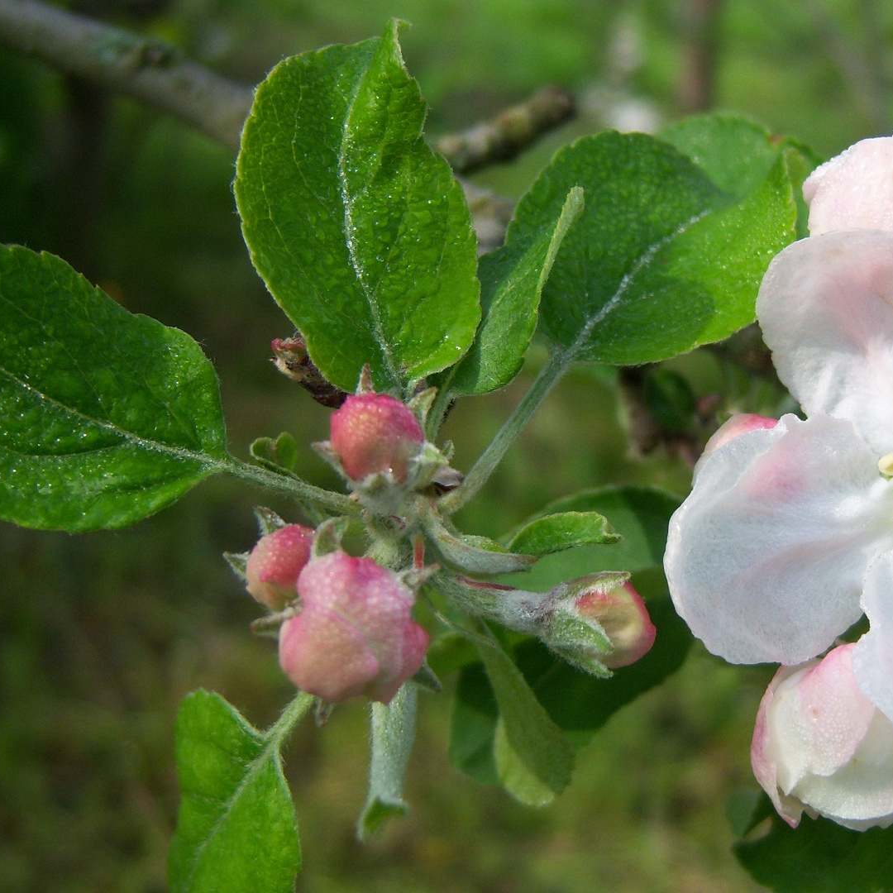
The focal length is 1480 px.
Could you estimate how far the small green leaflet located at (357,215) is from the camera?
118mm.
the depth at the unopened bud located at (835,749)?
109mm.
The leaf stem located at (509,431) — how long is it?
17mm.
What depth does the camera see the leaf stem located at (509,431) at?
122mm.
